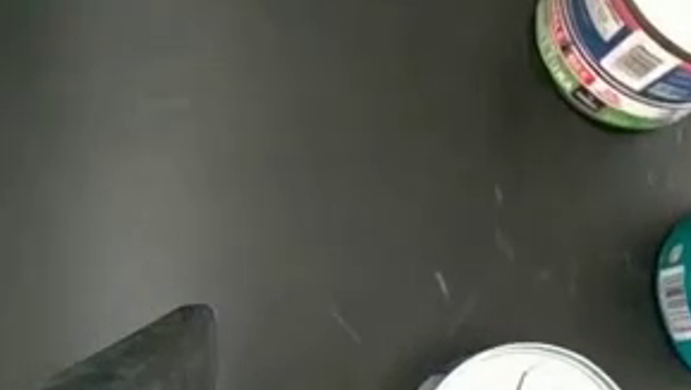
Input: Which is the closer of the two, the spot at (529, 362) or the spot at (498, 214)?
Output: the spot at (529, 362)
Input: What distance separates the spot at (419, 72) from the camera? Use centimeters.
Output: approx. 31.9 centimeters
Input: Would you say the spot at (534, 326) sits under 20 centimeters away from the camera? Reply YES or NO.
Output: NO
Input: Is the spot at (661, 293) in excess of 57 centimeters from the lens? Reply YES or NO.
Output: NO
